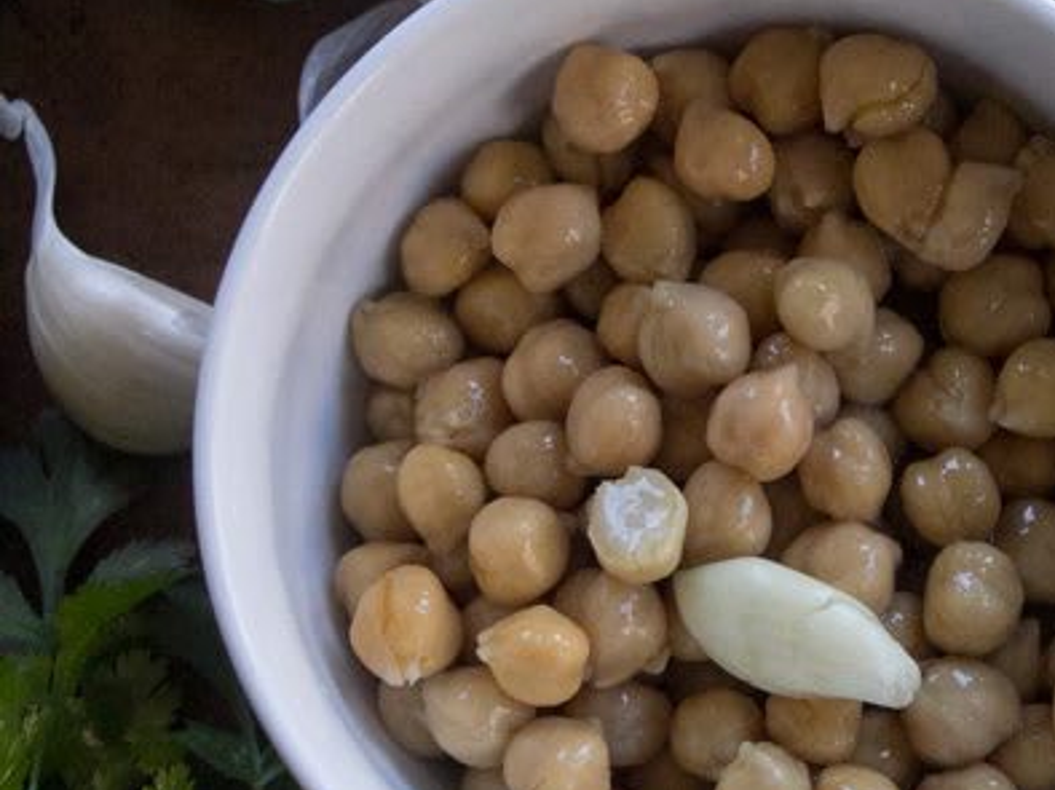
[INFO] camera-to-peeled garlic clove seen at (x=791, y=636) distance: 45.0 cm
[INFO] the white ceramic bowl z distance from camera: 46.4 cm
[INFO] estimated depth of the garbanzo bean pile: 45.3 cm
